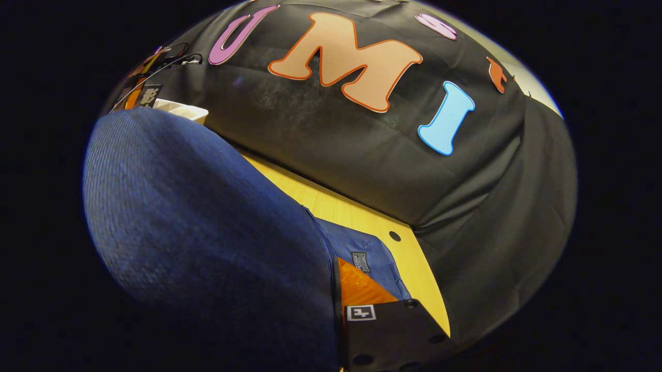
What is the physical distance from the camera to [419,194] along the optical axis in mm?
566

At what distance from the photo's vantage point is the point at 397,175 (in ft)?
1.711

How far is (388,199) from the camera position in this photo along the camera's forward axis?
0.576 m

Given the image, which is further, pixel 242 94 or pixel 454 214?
pixel 454 214

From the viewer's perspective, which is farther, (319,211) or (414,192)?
(414,192)

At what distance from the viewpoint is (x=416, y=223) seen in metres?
0.660

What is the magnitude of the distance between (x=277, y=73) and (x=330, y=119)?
0.213 meters

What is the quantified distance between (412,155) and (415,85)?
0.261 meters

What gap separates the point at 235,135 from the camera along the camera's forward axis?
0.436 meters

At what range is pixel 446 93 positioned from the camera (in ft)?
1.165

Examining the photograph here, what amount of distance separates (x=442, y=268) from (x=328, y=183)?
2.404ft

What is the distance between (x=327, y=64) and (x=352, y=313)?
500 millimetres

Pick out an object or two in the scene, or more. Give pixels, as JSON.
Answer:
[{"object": "blue schoolbag", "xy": [207, 232]}]

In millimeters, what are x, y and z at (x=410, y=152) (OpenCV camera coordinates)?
(252, -140, 477)

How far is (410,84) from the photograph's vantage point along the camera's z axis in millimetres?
348

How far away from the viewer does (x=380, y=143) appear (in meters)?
0.459

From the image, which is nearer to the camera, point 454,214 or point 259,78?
point 259,78

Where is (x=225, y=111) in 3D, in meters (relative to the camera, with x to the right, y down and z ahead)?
(-0.328, -0.277, 0.383)
